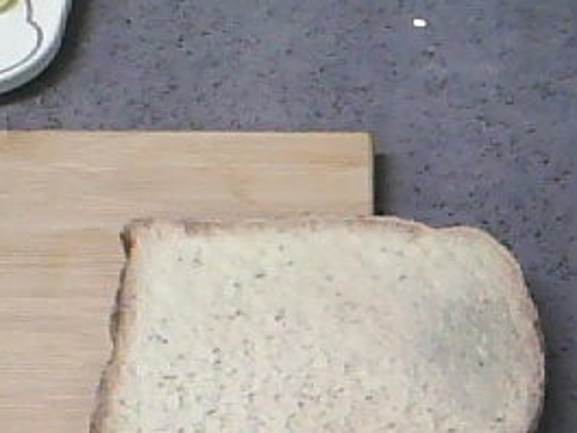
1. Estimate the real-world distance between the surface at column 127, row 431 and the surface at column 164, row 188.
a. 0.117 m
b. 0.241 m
a
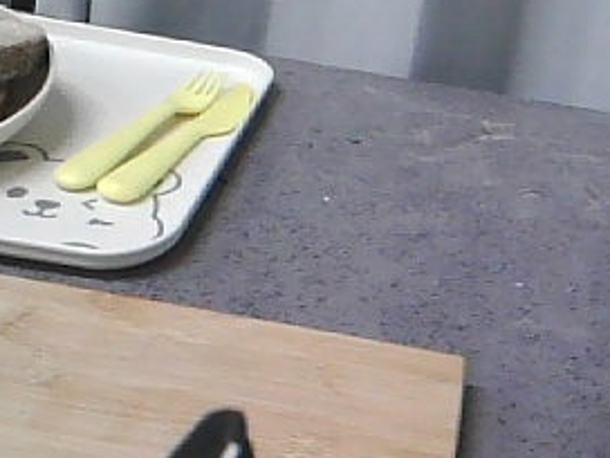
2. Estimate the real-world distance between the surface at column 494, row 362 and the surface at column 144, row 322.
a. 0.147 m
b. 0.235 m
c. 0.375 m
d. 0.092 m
a
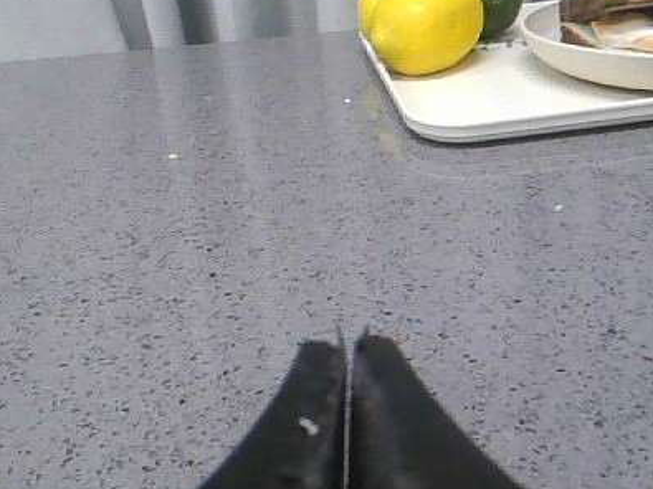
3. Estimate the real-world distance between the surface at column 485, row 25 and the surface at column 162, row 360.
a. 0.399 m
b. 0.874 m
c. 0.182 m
a
